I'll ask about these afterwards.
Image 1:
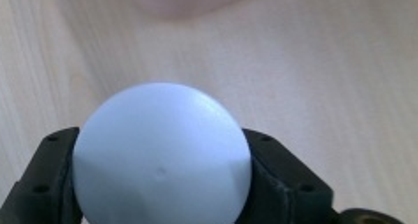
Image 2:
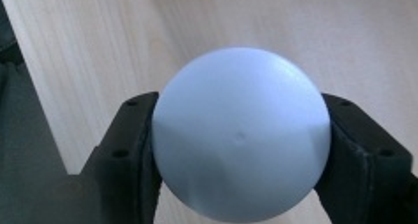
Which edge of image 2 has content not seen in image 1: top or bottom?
Bottom
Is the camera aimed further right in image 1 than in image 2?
Yes
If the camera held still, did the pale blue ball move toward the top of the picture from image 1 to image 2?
Yes
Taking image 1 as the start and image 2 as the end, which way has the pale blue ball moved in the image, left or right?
Right
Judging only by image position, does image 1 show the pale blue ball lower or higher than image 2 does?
Lower
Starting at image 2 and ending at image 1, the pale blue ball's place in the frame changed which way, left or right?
Left
